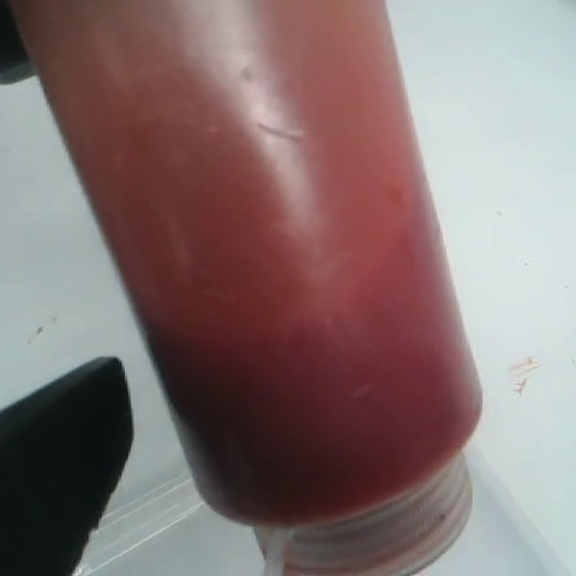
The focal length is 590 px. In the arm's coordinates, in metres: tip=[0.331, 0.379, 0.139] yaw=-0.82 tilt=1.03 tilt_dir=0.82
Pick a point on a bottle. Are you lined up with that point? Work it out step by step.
Bottle: at (281, 264)
Spot straight below the gripper: (359, 430)
Offset right in the picture ≈ -0.007 m
Offset up in the picture ≈ 0.007 m
Picture right, in the arm's axes = (cos(yaw), sin(yaw)) = (cos(-0.82), sin(-0.82)) = (0.682, -0.731)
Picture up, in the arm's axes = (-sin(yaw), cos(yaw)) = (0.731, 0.682)
Move = offset right * picture right + offset up * picture up = -0.007 * (0.682, -0.731) + 0.007 * (0.731, 0.682) = (0.000, 0.010) m
Goal = tip + move = (0.331, 0.379) + (0.000, 0.010) = (0.331, 0.389) m
Distance to move = sqrt(0.000^2 + 0.010^2) = 0.010 m
Lined up (within 0.02 m)? 0.010 < 0.02, so yes
